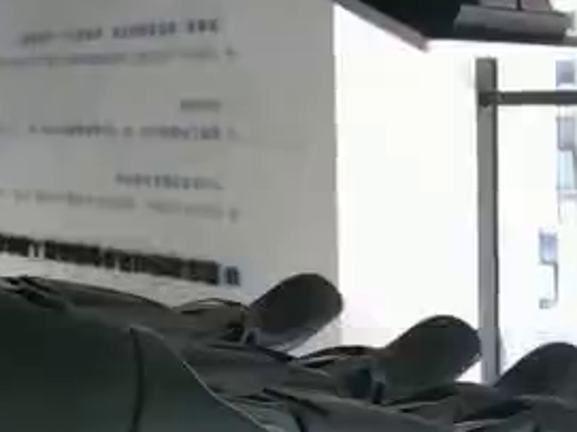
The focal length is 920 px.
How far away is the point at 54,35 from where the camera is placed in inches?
164.71

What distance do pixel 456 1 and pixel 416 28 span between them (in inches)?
4.80

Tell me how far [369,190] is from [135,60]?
1156 millimetres

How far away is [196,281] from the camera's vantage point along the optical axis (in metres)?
3.873

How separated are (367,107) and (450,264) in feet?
2.879

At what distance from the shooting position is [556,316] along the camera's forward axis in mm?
4056

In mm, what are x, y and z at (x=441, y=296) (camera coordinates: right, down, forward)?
(670, 345, 3969)

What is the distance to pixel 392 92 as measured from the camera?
363.2 cm

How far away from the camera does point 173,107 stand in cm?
384.7

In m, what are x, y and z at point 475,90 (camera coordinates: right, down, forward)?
(0.847, -0.566, 4.050)

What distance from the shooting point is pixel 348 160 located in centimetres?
346.2

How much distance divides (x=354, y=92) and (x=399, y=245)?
0.673 metres

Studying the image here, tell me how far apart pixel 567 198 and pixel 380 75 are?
106.8 cm

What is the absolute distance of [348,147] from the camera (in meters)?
3.457

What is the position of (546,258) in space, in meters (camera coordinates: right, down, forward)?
(1.159, 0.192, 4.044)

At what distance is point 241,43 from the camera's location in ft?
11.876

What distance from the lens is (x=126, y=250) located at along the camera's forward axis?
4072mm
